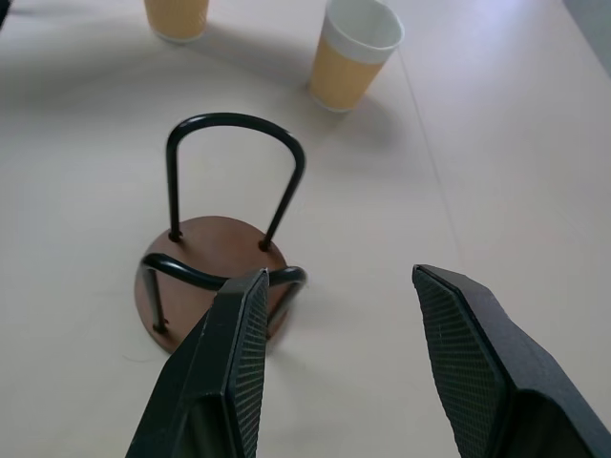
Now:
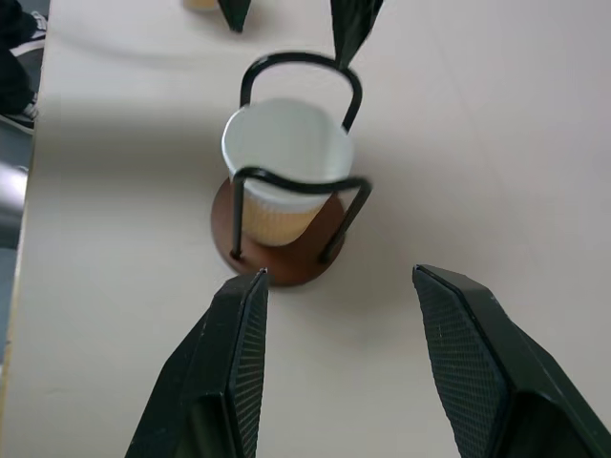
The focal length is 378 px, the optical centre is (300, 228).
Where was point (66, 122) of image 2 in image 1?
out of view
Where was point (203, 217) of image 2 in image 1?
[131, 276]
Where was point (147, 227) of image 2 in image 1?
[62, 282]
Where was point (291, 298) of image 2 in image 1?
hidden
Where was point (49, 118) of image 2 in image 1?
out of view
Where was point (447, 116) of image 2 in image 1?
[412, 190]
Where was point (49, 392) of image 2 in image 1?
out of view
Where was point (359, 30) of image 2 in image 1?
moved
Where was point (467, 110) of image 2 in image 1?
[433, 185]
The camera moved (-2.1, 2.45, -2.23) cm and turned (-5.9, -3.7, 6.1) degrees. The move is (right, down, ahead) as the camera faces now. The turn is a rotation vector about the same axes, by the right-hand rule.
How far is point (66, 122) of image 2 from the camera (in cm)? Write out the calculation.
Same point in image 1: out of view, so can't triangulate
Estimated depth ~ 28.3 cm
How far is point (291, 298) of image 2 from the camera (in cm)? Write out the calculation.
Same point in image 1: hidden, so can't triangulate
Estimated depth ~ 27.0 cm
